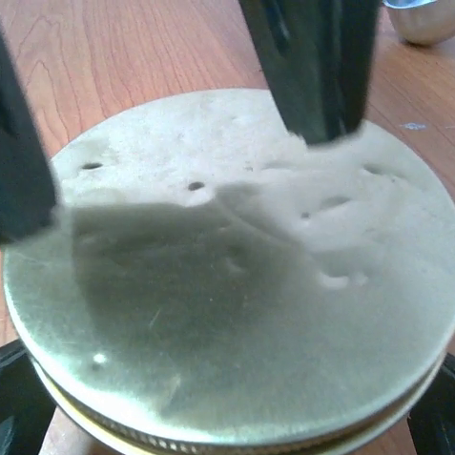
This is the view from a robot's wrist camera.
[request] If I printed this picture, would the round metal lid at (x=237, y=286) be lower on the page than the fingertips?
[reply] No.
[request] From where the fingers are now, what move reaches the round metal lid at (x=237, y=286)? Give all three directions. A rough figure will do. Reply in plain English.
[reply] 0 centimetres right, 4 centimetres up and 2 centimetres back from the fingertips.
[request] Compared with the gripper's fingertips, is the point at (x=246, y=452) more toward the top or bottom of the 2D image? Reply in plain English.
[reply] The point at (x=246, y=452) is closer to the bottom edge than the gripper's fingertips.
